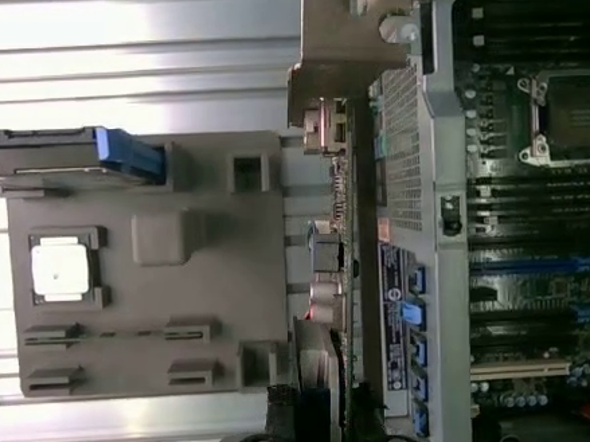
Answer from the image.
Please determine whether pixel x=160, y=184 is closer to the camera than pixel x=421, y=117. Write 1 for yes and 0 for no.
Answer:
0
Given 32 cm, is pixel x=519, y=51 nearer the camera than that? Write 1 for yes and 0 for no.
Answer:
0
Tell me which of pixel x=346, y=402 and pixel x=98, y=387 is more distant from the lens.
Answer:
Pixel x=98, y=387 sits farther back.
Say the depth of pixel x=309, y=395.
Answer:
Roughly 13.6 cm from the viewpoint.
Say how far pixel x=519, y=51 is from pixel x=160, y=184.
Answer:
My estimate is 29.3 cm.
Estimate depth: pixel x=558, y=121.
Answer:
That's 41.6 cm.
